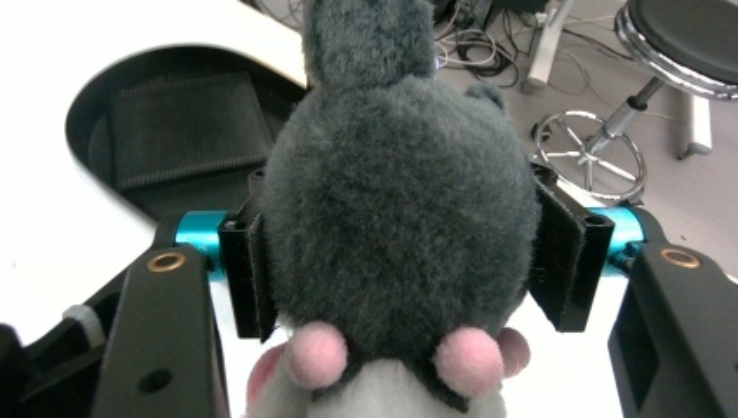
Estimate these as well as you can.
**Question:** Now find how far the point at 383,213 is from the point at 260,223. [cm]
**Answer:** 3 cm.

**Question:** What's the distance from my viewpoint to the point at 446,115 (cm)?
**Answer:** 7 cm.

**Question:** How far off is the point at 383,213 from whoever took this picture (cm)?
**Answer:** 7 cm.

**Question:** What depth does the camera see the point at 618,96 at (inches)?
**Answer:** 56 in.

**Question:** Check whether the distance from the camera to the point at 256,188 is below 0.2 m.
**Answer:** Yes.

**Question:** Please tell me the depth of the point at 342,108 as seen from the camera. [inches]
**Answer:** 3 in.

